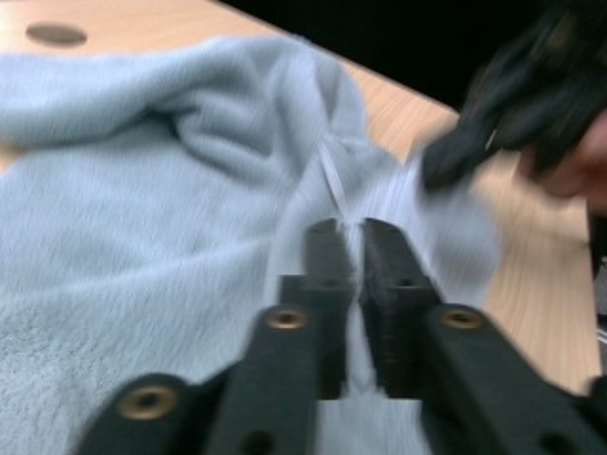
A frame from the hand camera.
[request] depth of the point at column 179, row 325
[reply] 8.1 inches
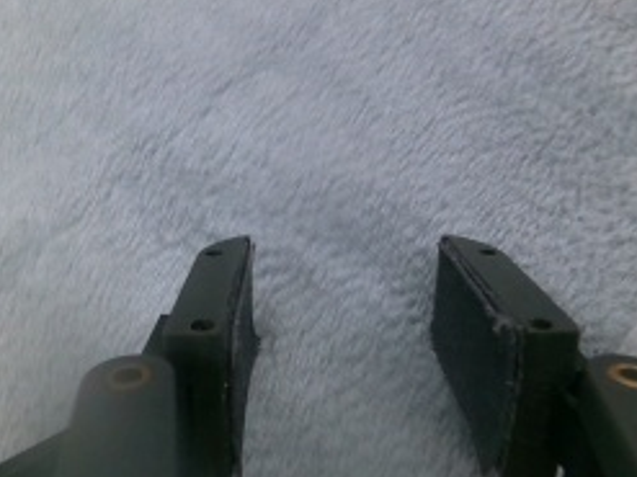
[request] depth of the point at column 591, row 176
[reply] 4.8 inches
